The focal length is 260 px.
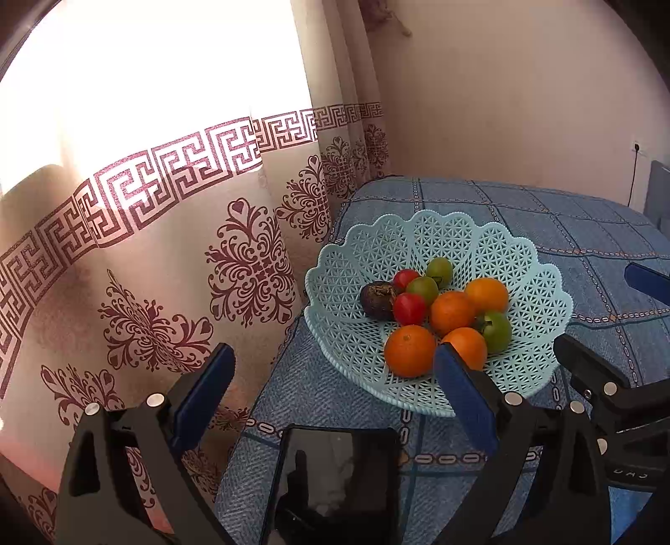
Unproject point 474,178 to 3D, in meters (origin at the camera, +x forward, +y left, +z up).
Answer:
(0.989, -0.649, 0.440)

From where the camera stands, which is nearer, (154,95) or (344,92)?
(154,95)

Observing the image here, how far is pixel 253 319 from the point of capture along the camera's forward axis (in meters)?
0.258

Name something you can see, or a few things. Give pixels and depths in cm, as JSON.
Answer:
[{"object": "black phone", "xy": [335, 478], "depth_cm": 12.1}, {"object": "patterned curtain", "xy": [168, 252], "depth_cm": 15.5}, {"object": "dark wrinkled fruit", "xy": [376, 300], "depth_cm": 20.8}, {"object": "pale blue lattice basket", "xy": [540, 268], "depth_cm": 17.3}]

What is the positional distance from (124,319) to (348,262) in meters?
0.223

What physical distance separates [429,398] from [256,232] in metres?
0.198

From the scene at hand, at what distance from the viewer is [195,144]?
16.5cm

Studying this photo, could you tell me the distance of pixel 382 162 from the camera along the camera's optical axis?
0.759 meters

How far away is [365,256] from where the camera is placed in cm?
25.2

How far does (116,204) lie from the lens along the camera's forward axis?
0.113 m

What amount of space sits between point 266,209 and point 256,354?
0.494 ft

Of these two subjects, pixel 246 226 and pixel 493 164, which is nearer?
pixel 246 226

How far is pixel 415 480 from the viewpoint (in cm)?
11.4

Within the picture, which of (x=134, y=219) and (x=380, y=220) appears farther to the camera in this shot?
(x=380, y=220)

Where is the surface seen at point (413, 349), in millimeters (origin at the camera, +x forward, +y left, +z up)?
(158, -53, -49)

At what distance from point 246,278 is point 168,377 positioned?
146 mm

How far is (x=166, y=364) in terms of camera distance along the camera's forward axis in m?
0.217

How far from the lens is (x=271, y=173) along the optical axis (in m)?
0.333
